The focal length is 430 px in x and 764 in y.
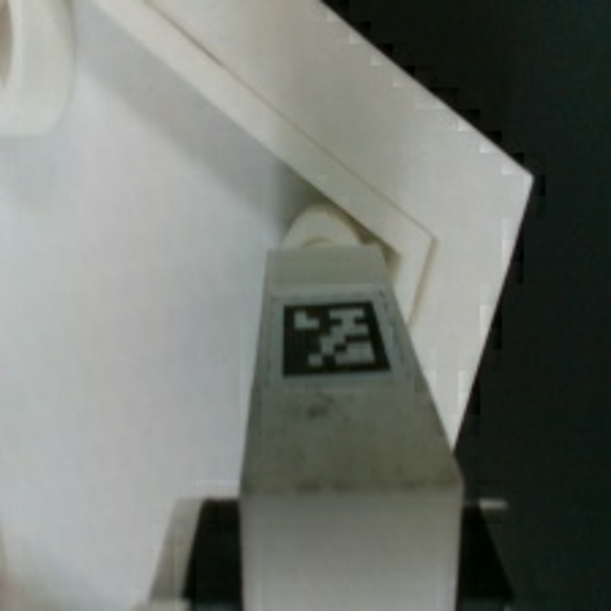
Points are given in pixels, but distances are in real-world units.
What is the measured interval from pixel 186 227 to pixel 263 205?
29mm

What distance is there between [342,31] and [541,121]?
76 millimetres

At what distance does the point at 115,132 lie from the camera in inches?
6.23

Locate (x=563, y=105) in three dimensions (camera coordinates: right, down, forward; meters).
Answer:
(0.088, -0.038, 0.150)

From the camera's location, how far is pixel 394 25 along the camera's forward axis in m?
0.150

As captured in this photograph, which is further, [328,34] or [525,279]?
[525,279]

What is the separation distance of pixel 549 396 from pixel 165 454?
14.8cm

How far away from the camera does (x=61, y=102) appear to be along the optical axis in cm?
15.5

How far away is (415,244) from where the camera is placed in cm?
13.1

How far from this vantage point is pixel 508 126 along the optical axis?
15.1cm

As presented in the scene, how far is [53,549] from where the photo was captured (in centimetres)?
18.0

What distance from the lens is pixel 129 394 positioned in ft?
0.557

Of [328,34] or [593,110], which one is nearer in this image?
[328,34]

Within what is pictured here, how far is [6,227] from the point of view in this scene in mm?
165

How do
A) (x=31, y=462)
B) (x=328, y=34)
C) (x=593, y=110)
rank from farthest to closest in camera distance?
(x=31, y=462), (x=593, y=110), (x=328, y=34)

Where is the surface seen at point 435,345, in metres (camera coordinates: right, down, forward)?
(0.039, 0.008, 0.134)

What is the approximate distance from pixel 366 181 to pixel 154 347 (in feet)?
0.299

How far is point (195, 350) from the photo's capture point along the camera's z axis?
0.545 feet

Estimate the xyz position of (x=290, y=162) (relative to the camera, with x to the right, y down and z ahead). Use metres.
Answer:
(-0.006, -0.024, 0.131)

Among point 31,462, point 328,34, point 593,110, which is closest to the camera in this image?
point 328,34

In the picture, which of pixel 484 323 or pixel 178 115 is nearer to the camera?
pixel 484 323

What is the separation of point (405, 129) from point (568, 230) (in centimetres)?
7.0

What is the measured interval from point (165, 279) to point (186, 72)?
0.170 feet
